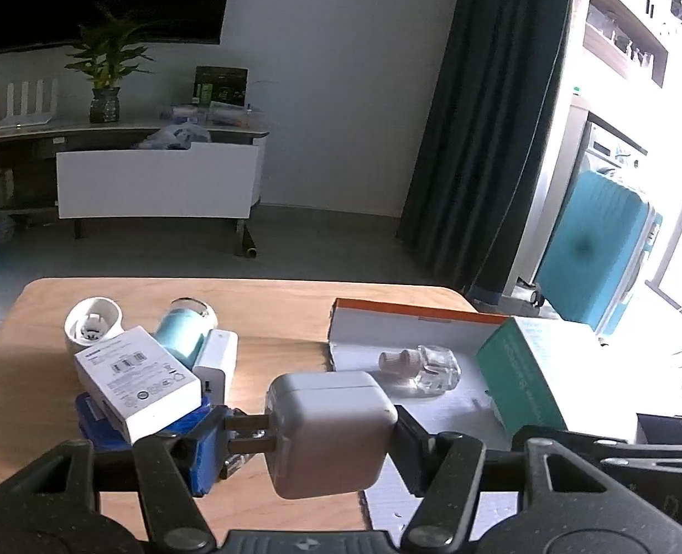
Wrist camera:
Guess how far point <112, 423> is from the lens. Reply in plain English.
215 mm from the camera.
Depth-wise, which is further back, point <467, 417> or point <522, 169>? Reply in plain English.
Point <522, 169> sits farther back.
Say the depth of point <494, 290>. Reply in plain English.
Maybe 1396 mm.
depth check: point <516, 529> vs point <116, 66>, which is farther
Reply in plain English.
It's point <116, 66>.
I'm wondering how far point <494, 290> is from point <522, 169>. Reply in plain English.
Close to 454 mm.
